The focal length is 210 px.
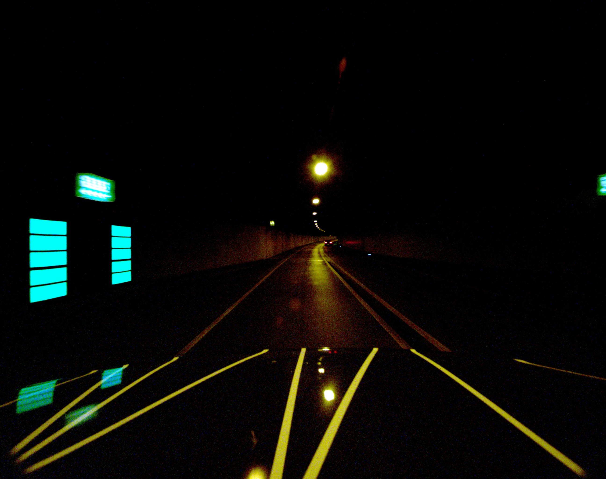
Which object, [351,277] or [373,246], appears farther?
[373,246]

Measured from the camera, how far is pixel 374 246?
67.6ft

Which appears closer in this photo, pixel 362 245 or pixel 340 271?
pixel 340 271

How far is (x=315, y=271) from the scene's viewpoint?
10755 millimetres

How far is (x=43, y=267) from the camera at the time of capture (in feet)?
15.1

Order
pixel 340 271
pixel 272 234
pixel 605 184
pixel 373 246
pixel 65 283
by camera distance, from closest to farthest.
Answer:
pixel 65 283 → pixel 605 184 → pixel 340 271 → pixel 272 234 → pixel 373 246

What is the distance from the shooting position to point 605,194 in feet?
19.0

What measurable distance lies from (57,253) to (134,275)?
2.32 metres

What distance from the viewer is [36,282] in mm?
4491

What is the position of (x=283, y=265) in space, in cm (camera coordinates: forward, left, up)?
(1432, 143, -161)

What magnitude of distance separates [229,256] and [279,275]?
11.7 ft

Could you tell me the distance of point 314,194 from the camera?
15.1m

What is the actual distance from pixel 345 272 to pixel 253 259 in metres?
7.12

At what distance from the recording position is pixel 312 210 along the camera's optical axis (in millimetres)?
24475

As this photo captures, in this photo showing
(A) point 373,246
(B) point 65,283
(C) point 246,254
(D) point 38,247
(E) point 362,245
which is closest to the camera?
(D) point 38,247

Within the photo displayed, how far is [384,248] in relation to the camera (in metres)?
17.8

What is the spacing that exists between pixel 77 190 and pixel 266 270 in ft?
27.2

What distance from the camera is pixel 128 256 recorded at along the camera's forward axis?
684cm

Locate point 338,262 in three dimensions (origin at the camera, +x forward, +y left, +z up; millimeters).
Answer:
(14622, -2364, -1397)

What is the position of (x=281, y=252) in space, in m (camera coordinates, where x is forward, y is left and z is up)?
(24.64, 2.60, -1.26)

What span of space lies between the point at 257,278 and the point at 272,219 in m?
10.5

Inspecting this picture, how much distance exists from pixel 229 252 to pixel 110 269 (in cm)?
616

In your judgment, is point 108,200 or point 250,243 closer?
point 108,200
